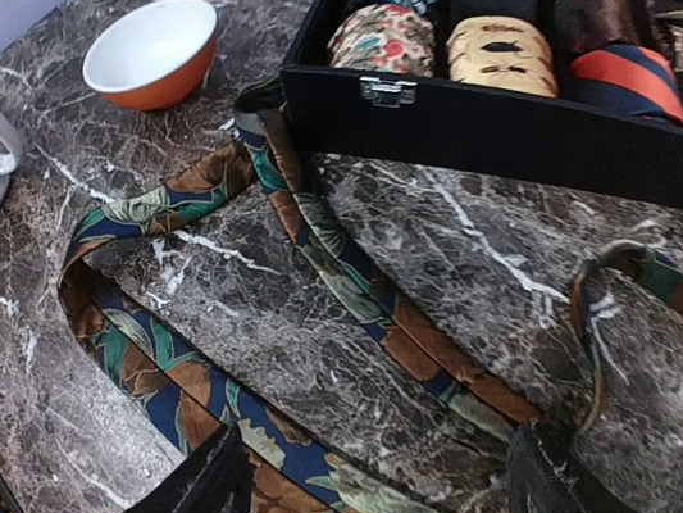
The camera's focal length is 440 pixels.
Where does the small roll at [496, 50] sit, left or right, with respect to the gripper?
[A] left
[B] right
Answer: [B] right
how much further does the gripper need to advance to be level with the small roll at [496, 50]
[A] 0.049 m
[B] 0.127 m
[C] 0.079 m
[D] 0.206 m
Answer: [D] 0.206 m
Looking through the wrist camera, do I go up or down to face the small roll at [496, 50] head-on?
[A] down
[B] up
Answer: [B] up
